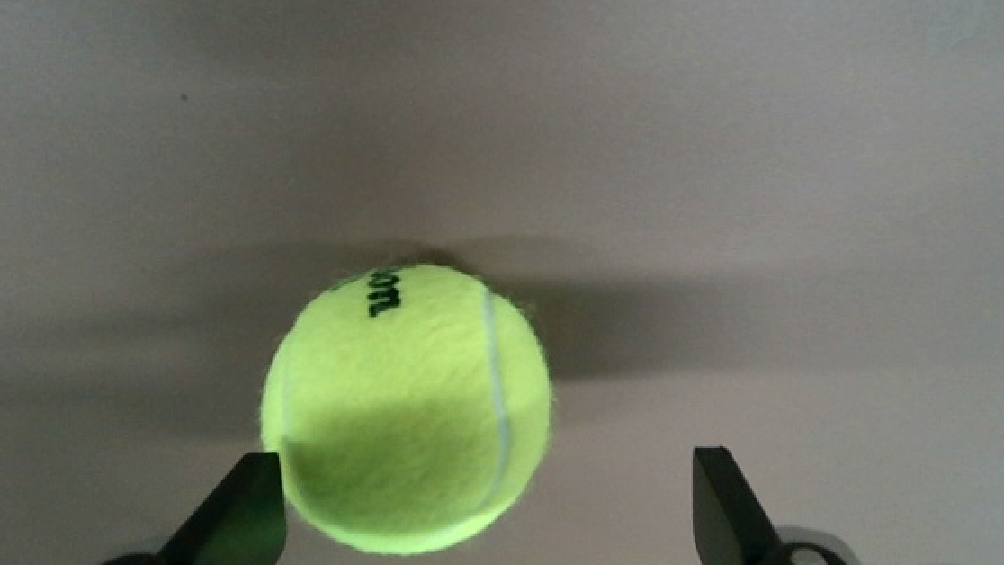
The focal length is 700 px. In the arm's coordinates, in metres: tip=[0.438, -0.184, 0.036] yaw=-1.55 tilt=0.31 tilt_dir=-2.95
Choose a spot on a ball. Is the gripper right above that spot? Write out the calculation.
Ball: at (403, 416)
Going straight down, the gripper lands at: (489, 463)
Offset right in the image ~ -0.016 m
Offset up in the image ~ 0.024 m
Image right, in the arm's axes = (cos(yaw), sin(yaw)) = (cos(-1.55), sin(-1.55)) = (0.021, -1.000)
Image up, in the arm's axes = (-sin(yaw), cos(yaw)) = (1.000, 0.021)
Move = offset right * image right + offset up * image up = -0.016 * (0.021, -1.000) + 0.024 * (1.000, 0.021) = (0.024, 0.017) m
Target = tip + move = (0.438, -0.184) + (0.024, 0.017) = (0.462, -0.167) m
Distance to move = sqrt(0.024**2 + 0.017**2) = 0.029 m
Lined up (within 0.02 m)? 0.029 >= 0.02, so no
